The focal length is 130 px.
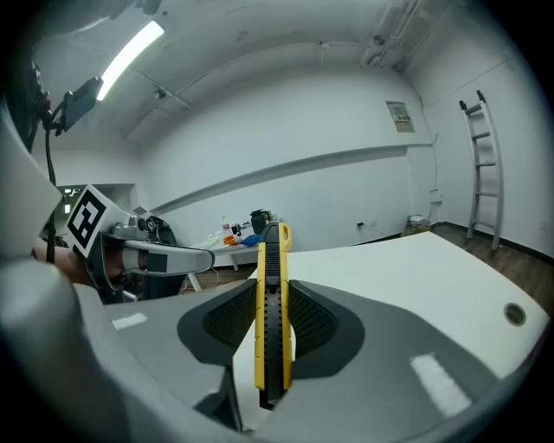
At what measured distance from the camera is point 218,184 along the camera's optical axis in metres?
1.99

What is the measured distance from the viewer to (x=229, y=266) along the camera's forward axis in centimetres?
237.5

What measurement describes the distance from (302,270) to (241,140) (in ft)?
6.38

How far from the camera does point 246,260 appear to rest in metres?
2.20

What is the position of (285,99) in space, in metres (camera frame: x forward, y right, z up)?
(1.478, 0.113, 1.720)

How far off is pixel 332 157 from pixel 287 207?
949mm

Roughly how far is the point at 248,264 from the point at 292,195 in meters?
1.40

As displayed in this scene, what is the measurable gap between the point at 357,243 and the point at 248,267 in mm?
1854

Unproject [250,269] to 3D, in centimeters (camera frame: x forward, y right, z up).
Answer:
(220.0, -47.0, -87.0)

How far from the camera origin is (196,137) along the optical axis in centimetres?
183.8

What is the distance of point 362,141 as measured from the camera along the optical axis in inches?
55.52

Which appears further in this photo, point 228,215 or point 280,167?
point 228,215

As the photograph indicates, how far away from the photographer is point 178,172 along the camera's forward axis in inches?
80.72

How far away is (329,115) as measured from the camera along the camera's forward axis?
1.42 m

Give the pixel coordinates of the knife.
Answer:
(270,303)

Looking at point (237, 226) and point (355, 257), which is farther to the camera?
point (237, 226)

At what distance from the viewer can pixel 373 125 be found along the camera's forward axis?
1.32 meters

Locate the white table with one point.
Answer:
[416,268]

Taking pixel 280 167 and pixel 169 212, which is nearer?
pixel 280 167
